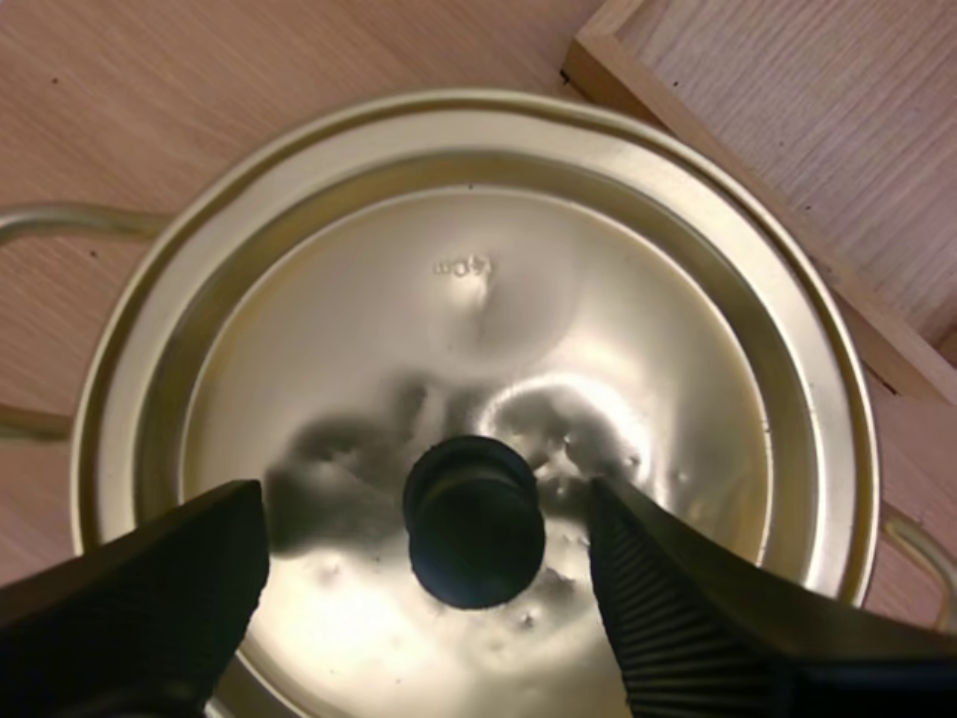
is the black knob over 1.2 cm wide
yes
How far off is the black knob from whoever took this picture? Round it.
around 11 cm
